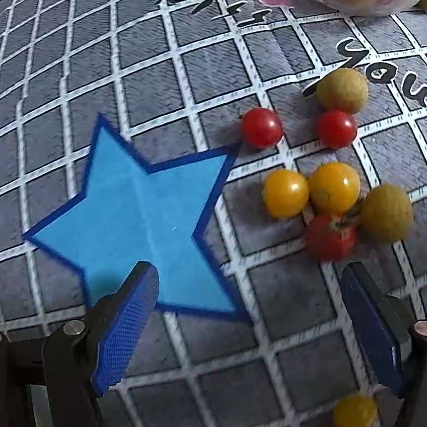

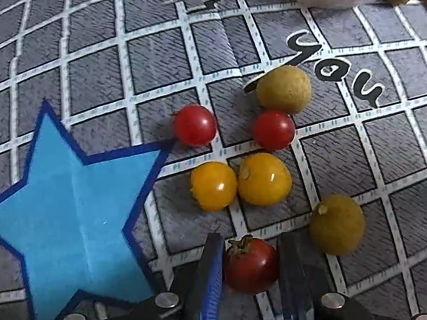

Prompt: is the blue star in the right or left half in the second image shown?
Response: Left.

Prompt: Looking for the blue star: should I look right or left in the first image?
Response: Left.

